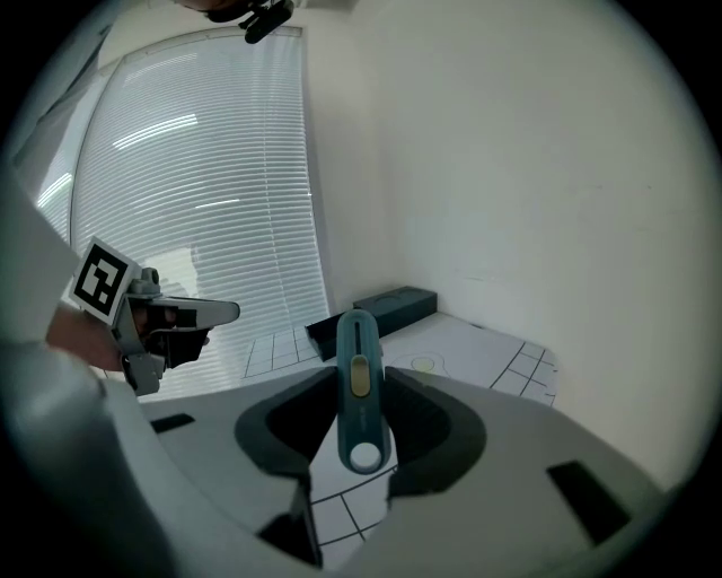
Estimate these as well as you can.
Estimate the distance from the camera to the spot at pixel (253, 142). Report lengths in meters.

It's 0.436 metres away.

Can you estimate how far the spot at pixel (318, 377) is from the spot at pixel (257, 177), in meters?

Roughly 0.665 metres in a straight line.

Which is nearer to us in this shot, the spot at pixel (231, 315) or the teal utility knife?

I'd say the teal utility knife.

